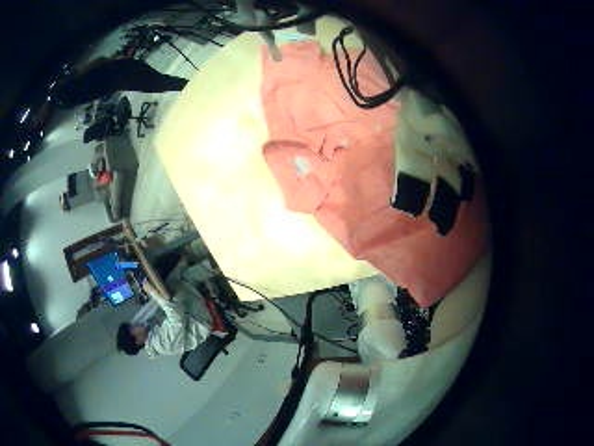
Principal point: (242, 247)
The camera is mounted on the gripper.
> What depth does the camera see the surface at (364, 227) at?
18.8cm
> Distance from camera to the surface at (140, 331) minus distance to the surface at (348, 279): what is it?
57.3cm
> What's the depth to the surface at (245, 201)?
34.6cm
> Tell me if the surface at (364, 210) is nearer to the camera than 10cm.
no
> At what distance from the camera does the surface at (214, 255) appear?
50.0cm
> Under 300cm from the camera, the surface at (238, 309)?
yes
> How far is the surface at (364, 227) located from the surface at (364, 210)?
2.9cm
